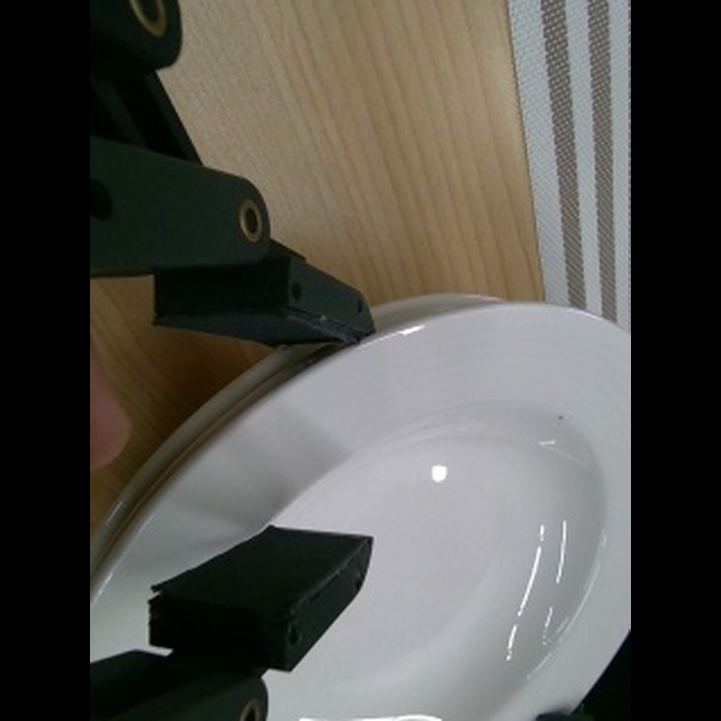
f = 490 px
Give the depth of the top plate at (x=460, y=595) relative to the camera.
19.2 cm
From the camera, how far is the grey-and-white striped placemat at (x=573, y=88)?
18.3 cm
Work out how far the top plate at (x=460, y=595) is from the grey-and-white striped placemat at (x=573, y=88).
19.8 cm
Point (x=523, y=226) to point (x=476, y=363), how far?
10.5 cm
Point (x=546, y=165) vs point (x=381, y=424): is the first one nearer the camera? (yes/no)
no
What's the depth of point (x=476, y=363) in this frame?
11.1 cm
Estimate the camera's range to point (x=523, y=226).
19.3 cm
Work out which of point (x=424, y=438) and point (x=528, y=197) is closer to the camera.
point (x=424, y=438)
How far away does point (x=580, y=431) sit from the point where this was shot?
15.9 cm
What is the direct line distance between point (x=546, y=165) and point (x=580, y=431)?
10.1 cm
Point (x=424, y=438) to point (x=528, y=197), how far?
10.5 cm
